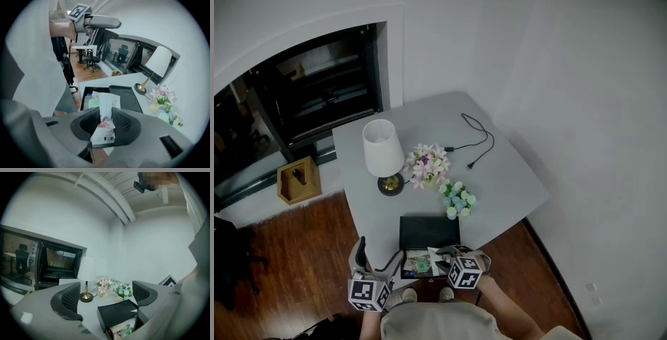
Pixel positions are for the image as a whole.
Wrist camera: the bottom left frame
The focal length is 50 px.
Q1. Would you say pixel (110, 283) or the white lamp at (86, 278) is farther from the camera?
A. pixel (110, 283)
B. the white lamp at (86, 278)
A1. A

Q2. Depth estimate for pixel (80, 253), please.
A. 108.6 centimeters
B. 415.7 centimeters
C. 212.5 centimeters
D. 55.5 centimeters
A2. A

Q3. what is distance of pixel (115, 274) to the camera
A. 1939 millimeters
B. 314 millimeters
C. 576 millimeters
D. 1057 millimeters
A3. D

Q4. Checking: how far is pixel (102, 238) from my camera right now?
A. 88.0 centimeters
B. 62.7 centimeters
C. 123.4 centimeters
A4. C

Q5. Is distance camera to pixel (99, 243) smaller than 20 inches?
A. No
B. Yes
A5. A

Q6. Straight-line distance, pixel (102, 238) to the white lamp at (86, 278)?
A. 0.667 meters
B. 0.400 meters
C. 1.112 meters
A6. C

